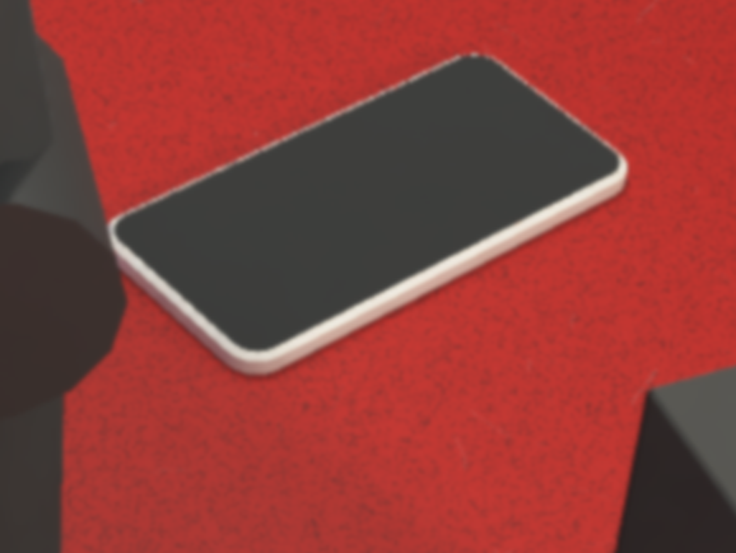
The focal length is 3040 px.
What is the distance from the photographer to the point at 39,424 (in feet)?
2.177

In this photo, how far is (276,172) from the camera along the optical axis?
92.4 cm

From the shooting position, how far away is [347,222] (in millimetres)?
909

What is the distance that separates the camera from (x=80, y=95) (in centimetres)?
95.7

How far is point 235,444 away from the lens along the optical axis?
84.7 centimetres
